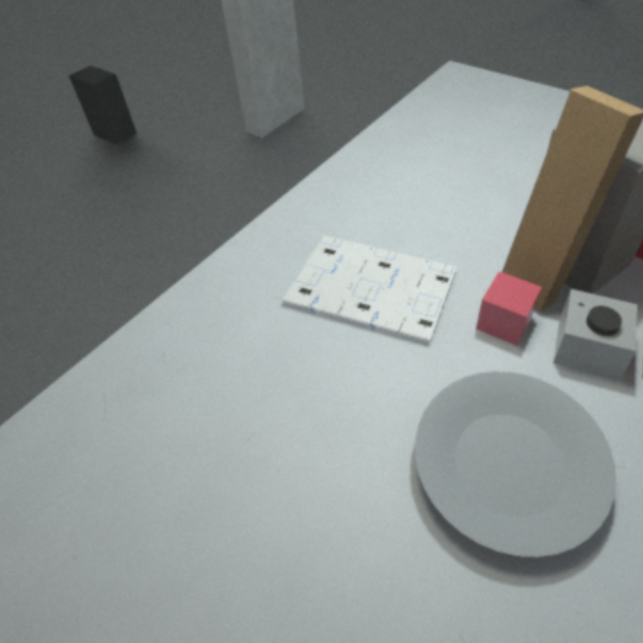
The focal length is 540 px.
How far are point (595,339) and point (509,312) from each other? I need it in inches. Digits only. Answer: 3.4
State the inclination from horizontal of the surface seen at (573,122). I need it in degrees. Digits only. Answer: 78
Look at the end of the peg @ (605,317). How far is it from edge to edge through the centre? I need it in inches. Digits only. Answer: 1.3
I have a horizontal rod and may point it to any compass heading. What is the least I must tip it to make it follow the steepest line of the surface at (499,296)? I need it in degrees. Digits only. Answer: 1
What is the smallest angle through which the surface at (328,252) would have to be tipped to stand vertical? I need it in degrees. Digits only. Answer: 90
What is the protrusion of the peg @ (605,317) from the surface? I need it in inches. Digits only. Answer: 0.4
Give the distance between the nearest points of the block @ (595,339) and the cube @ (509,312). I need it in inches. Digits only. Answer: 1.2
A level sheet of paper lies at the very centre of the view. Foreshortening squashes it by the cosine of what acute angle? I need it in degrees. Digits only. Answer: 41
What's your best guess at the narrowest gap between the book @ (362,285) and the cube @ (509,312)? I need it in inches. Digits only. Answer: 1.7
